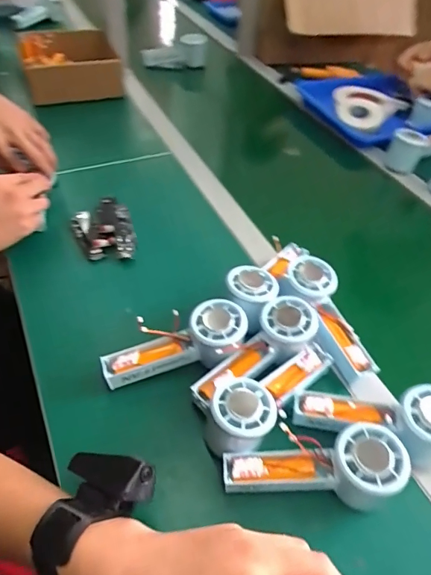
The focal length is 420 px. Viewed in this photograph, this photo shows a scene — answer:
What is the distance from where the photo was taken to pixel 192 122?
1.313 metres

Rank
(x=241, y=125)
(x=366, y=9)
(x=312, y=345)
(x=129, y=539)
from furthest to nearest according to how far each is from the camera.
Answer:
1. (x=241, y=125)
2. (x=366, y=9)
3. (x=312, y=345)
4. (x=129, y=539)

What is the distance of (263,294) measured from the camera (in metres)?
0.462

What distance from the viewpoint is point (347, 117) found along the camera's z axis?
859mm

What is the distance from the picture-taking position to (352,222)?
4.881ft

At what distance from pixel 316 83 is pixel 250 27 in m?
0.284

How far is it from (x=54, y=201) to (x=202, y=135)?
82.5 cm

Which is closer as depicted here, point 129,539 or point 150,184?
point 129,539

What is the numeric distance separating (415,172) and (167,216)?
1.592 feet

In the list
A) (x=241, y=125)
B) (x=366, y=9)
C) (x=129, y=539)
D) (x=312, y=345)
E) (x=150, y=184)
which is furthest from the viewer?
(x=241, y=125)

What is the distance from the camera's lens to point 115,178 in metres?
0.730

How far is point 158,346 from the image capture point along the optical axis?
44.5 cm

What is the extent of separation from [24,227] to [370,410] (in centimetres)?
45.0

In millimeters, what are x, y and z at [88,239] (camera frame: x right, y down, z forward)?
(-174, -66, 578)

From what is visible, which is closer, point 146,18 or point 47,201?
point 47,201

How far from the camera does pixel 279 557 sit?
267mm

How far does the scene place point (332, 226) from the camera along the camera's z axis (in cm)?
153.4

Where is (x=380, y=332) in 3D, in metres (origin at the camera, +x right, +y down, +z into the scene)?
(0.618, 0.169, 1.581)

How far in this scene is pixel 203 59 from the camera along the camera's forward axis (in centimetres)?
104.9

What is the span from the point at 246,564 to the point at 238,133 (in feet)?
4.186

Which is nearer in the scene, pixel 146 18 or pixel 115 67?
pixel 115 67

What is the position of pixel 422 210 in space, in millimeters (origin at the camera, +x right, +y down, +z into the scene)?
(632, -236, 1291)

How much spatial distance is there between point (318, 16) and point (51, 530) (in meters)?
1.110
